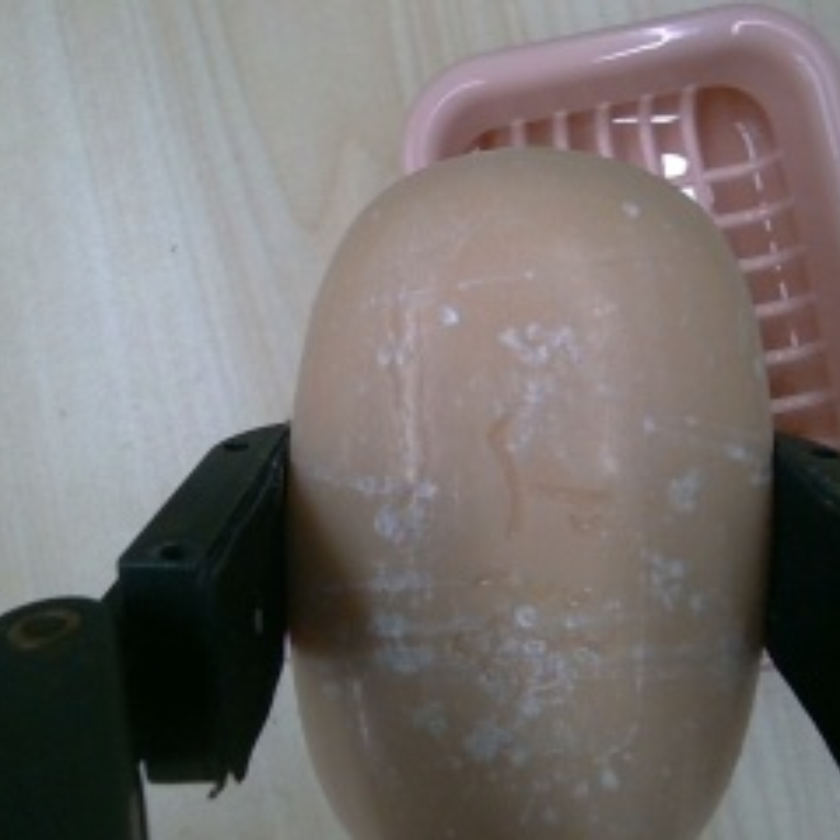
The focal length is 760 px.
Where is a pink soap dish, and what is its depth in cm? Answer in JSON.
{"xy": [698, 96], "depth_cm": 14.1}
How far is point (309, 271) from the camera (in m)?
0.17
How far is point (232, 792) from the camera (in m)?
0.17
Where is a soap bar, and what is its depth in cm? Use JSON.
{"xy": [530, 512], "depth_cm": 6.7}
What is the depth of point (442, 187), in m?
0.07
